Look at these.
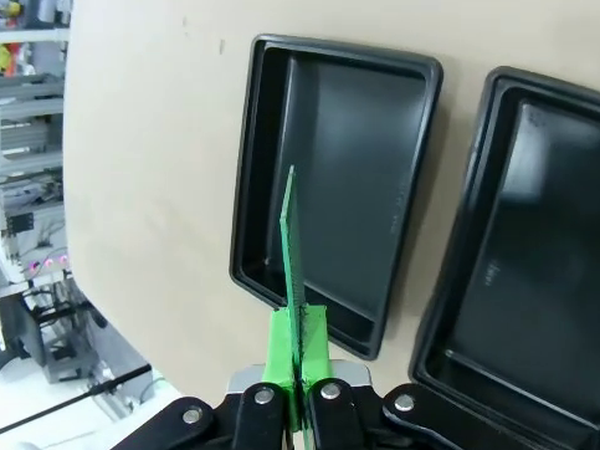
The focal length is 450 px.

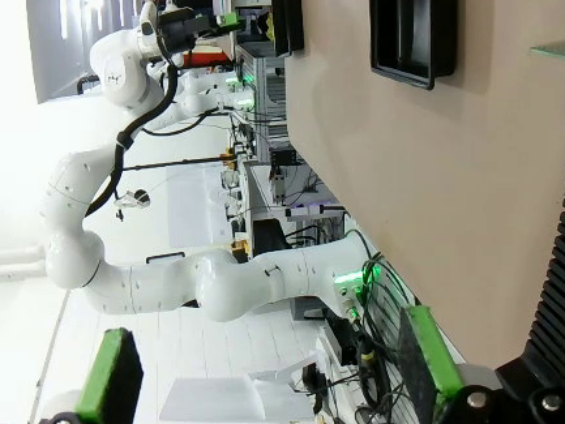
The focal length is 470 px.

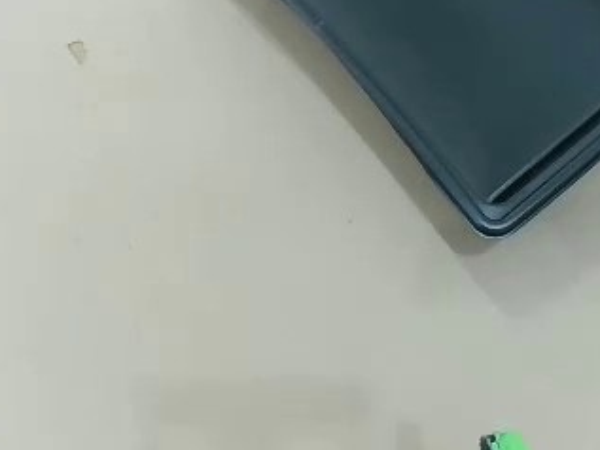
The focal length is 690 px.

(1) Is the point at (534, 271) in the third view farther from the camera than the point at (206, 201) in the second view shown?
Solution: No.
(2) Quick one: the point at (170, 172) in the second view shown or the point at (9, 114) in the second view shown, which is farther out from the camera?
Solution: The point at (9, 114) in the second view shown.
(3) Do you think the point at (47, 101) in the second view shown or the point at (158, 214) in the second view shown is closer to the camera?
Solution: The point at (158, 214) in the second view shown.
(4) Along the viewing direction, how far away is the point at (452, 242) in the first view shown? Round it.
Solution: 9 inches.
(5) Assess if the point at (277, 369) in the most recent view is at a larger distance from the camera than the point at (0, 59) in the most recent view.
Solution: No.
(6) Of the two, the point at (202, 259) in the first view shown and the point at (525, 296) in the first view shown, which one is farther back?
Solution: The point at (202, 259) in the first view shown.
